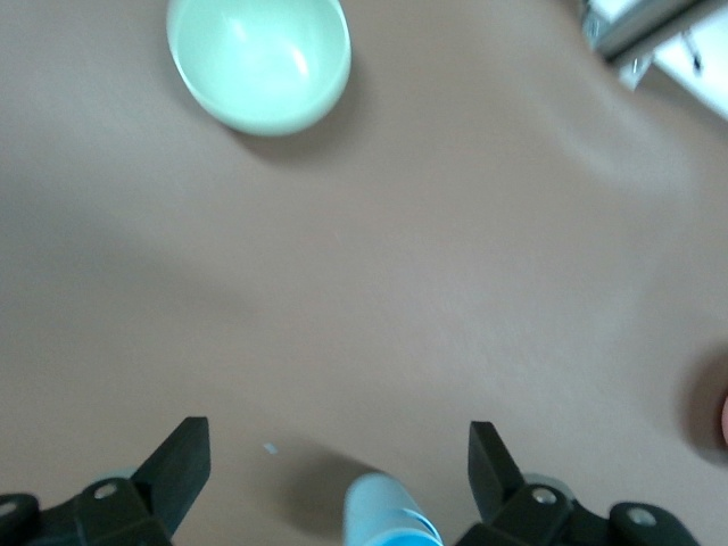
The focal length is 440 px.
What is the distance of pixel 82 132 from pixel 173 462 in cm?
35.2

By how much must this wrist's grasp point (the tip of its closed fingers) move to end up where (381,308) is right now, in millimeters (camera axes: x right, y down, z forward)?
(23, -34, 243)

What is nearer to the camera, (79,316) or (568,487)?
(79,316)

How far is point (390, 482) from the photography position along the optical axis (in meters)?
0.396

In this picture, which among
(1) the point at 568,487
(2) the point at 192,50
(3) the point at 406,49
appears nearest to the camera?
(2) the point at 192,50

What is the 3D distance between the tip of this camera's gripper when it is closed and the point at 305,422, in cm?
25.0

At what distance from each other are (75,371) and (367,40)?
387mm

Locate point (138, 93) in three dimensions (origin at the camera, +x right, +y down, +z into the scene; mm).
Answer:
(-196, -157, 373)

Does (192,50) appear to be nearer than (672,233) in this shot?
Yes

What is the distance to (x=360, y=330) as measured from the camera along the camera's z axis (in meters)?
0.405

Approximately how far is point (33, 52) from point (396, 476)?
1.582 feet

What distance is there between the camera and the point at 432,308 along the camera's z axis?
0.414 metres

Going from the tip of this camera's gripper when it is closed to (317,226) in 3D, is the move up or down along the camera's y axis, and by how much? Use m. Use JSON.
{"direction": "up", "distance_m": 0.108}

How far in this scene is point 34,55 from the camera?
361mm

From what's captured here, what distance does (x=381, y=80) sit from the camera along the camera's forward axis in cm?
40.1

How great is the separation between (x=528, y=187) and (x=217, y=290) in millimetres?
305

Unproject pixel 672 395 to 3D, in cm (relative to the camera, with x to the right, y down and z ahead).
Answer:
(31.6, 12.2, 45.2)

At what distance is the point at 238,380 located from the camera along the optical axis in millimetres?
391

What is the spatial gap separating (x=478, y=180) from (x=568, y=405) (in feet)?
0.786

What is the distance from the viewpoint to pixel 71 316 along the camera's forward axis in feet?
1.214

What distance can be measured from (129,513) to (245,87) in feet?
1.169

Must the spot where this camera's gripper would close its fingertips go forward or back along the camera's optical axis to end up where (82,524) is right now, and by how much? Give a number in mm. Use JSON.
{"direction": "back", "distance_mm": 71}

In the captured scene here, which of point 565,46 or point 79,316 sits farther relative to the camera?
point 565,46

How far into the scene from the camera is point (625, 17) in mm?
391

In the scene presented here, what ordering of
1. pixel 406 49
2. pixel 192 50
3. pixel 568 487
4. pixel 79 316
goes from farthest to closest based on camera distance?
pixel 568 487 > pixel 406 49 > pixel 79 316 > pixel 192 50

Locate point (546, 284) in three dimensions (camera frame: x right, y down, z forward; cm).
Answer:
(17.5, 0.7, 42.9)

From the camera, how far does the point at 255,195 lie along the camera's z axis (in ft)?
1.275
